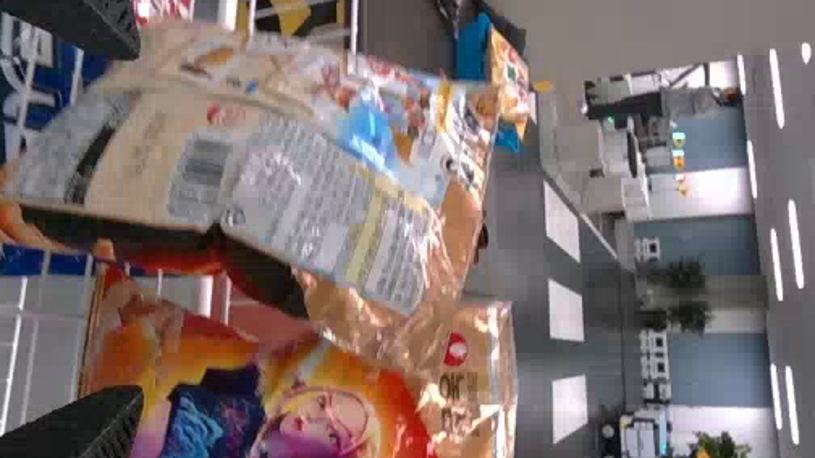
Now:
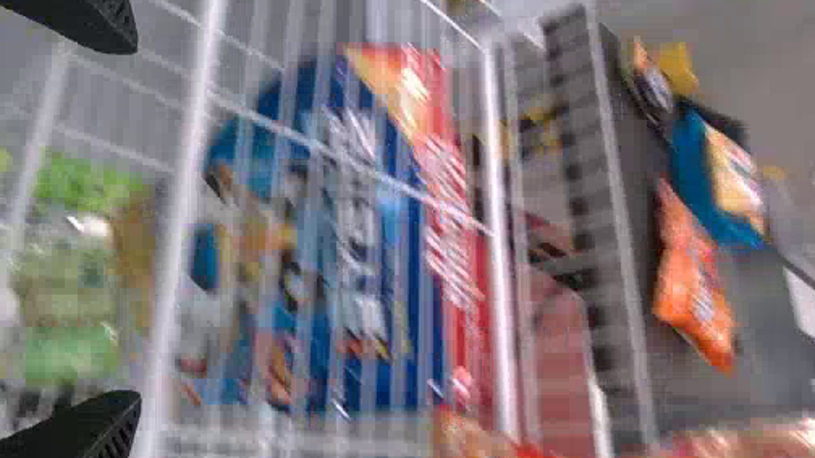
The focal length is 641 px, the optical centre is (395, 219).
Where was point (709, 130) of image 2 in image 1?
[493, 33]
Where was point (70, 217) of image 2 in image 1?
out of view
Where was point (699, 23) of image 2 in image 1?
out of view
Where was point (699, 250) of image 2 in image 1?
hidden
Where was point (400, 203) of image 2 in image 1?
hidden
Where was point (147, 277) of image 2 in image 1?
out of view
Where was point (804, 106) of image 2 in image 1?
[580, 27]
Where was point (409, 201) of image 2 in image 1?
hidden
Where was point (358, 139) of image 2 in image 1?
out of view
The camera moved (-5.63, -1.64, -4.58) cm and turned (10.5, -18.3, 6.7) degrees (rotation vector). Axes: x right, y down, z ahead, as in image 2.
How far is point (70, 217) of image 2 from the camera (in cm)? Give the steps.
Same point in image 1: out of view, so can't triangulate
Estimated depth ≈ 75.2 cm
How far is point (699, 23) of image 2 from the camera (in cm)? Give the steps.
Same point in image 1: out of view, so can't triangulate
Estimated depth ≈ 150.9 cm
